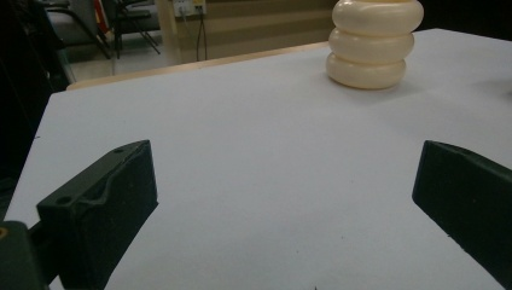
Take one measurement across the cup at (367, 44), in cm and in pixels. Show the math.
Actual span ~ 9.9 cm
Edge pixels: (330, 44), (413, 44)
Span in pixels = 413 - 330 = 83 px
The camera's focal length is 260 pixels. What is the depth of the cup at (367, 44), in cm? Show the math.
Distance from the camera = focal length * actual span / span in pixels = 260 * 9.9 / 83 = 31.0 cm
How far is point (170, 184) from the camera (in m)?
0.194
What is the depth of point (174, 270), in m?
0.138
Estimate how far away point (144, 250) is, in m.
0.148
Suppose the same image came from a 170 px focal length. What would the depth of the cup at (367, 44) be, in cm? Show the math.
Distance from the camera = focal length * actual span / span in pixels = 170 * 9.9 / 83 = 20.3 cm
